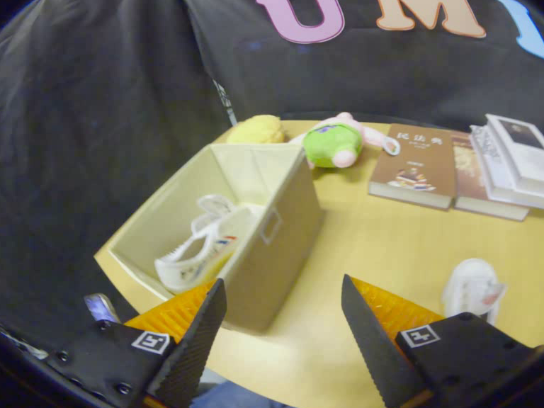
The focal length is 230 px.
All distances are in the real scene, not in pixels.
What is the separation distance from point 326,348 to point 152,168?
0.88 metres

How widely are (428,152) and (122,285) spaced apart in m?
0.74

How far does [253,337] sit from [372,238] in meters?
0.26

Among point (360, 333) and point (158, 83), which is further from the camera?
point (158, 83)

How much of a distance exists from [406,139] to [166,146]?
33.00 inches

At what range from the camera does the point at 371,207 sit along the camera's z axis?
405 millimetres

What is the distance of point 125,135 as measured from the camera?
27.10 inches

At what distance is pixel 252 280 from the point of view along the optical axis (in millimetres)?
240

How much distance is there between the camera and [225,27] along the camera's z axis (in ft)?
2.07

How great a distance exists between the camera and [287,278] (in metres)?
0.32

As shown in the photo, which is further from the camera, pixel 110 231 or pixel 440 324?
pixel 110 231

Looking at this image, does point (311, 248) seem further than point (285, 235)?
Yes

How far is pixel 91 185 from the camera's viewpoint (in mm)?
640

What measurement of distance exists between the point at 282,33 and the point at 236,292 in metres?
0.86

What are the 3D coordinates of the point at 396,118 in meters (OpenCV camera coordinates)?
(0.422, -0.330, 0.661)

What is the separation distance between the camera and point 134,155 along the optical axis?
0.75 metres

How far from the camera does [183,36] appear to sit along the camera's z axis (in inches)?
25.75

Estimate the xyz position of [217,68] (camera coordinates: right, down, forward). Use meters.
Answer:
(-0.244, -0.659, 0.815)

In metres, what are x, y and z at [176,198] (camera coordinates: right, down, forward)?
(-0.159, -0.009, 0.367)

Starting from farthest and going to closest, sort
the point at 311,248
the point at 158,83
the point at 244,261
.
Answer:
the point at 158,83, the point at 311,248, the point at 244,261

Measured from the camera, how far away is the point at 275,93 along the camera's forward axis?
2.660 ft

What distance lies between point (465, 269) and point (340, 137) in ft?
1.17

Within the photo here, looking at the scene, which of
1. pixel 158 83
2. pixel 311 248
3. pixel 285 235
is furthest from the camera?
pixel 158 83
